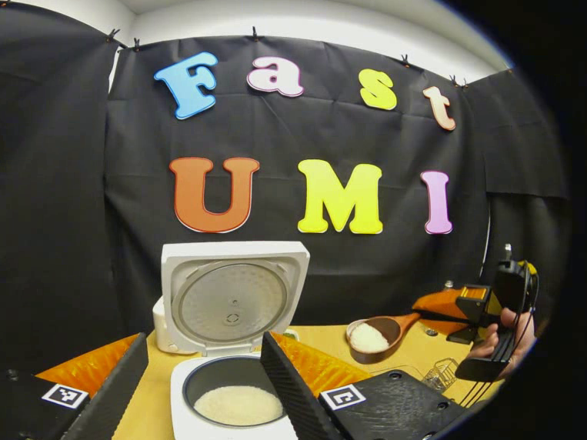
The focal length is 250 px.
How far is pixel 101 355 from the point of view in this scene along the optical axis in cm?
7.7

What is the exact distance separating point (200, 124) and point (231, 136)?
134 mm

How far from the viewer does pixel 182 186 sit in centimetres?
79.9

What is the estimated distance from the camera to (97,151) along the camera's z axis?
24.66 inches

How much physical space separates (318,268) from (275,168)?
0.437 m

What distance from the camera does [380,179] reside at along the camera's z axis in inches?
35.99

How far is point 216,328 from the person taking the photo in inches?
14.65

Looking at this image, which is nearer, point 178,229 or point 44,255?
point 44,255

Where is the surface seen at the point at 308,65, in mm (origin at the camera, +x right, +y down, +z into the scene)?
(130, -728, 848)

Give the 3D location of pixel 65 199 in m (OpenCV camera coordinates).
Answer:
(-0.681, -0.087, 0.509)

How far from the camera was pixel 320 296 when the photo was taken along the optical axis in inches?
35.31

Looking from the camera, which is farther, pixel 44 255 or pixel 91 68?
pixel 91 68

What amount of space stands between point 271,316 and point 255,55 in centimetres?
106.4

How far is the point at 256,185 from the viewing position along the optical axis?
2.798ft

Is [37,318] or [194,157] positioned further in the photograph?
[194,157]

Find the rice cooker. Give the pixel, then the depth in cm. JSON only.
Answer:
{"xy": [227, 381], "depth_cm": 36.9}

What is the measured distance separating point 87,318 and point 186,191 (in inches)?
25.38

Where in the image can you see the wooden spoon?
(377, 331)

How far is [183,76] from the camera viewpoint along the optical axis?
764mm
